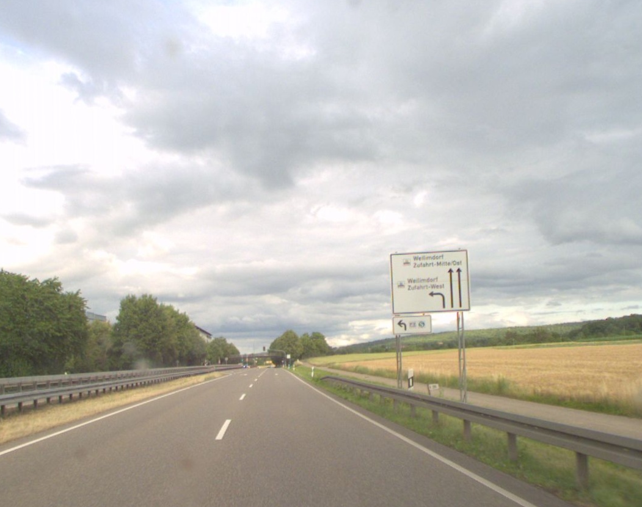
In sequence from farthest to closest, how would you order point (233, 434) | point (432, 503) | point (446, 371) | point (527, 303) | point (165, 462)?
point (446, 371) > point (527, 303) > point (233, 434) > point (165, 462) > point (432, 503)

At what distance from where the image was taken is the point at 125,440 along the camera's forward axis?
1069 cm

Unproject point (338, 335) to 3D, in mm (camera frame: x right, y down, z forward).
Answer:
(473, 2714, 19906)

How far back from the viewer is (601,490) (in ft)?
21.0

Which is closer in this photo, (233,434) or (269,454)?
(269,454)

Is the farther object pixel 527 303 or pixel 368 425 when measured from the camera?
pixel 527 303

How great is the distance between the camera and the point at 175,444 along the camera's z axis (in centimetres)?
1013

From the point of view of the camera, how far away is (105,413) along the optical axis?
16212mm

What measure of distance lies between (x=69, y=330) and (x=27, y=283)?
556cm

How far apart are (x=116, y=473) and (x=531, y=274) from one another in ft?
50.1

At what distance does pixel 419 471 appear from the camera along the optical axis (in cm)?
766

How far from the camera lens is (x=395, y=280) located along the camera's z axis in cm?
2005

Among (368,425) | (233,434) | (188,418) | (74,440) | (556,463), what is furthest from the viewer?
(188,418)

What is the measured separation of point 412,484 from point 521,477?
67.0 inches

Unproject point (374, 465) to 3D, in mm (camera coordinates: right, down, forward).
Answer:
(741, 2951, 8203)

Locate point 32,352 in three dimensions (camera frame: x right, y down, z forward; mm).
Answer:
(-24926, 8176, 47472)

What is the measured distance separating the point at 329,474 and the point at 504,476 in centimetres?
216

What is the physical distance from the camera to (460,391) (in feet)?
118

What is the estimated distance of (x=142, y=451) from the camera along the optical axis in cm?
928

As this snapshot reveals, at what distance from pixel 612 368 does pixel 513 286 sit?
21618mm

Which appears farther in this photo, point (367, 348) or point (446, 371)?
point (446, 371)

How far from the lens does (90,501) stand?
19.0ft

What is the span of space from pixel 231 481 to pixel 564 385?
24837 mm
